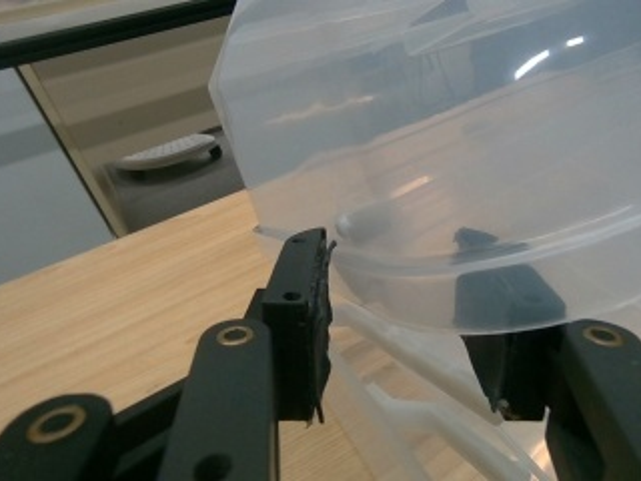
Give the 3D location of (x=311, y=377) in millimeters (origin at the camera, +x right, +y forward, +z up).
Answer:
(-2, 80, -25)

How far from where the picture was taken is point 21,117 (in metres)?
1.155

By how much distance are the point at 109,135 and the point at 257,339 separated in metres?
1.405

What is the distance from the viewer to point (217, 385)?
0.202 feet

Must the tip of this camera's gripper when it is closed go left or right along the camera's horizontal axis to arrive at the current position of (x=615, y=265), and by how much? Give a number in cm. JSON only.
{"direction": "right", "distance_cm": 3.7}

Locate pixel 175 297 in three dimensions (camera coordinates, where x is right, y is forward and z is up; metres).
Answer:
(-0.121, 0.372, -0.048)

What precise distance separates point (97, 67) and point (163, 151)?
25.36 inches

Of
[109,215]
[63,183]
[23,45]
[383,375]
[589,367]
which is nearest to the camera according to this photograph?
[589,367]

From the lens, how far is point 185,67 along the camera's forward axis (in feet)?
4.292

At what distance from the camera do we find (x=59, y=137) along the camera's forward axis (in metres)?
1.230

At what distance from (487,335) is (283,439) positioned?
0.204 meters

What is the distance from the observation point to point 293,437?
0.256m

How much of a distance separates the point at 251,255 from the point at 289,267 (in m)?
0.313

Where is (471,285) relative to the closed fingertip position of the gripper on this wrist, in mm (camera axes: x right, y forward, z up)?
(11, -33, -1)

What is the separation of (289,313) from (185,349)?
0.892 ft

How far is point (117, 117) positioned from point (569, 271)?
141.3 centimetres

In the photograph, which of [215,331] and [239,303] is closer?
[215,331]

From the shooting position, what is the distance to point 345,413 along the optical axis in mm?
261

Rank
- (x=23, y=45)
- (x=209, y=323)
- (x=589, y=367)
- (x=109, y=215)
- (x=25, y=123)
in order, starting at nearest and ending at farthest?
(x=589, y=367)
(x=209, y=323)
(x=23, y=45)
(x=25, y=123)
(x=109, y=215)

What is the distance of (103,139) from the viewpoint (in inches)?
51.13

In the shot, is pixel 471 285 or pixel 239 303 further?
pixel 239 303

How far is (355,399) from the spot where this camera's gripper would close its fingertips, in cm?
17.9

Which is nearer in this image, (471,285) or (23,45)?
(471,285)

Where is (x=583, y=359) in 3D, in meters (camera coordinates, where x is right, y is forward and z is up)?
(0.040, 0.063, -0.018)

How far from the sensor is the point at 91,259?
436 mm

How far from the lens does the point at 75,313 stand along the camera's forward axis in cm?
37.7

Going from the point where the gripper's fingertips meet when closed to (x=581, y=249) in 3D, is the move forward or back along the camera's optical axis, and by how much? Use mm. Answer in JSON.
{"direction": "back", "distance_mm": 37}
